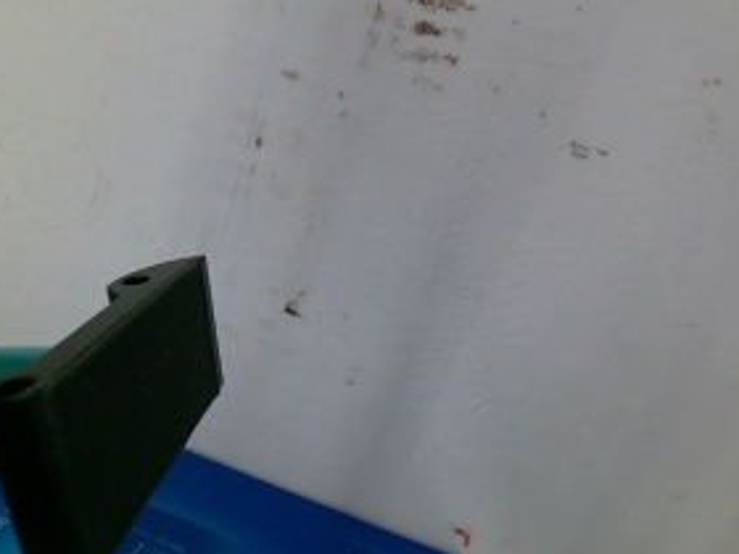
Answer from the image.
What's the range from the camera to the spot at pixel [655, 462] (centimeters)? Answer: Around 24.9 centimeters
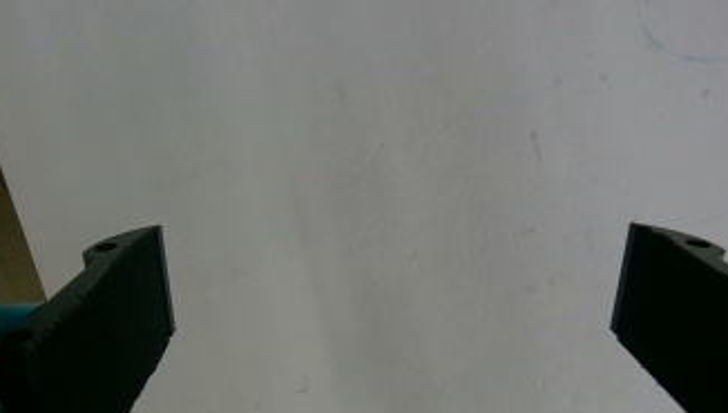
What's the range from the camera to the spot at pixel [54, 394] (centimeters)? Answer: Around 6.0 centimeters
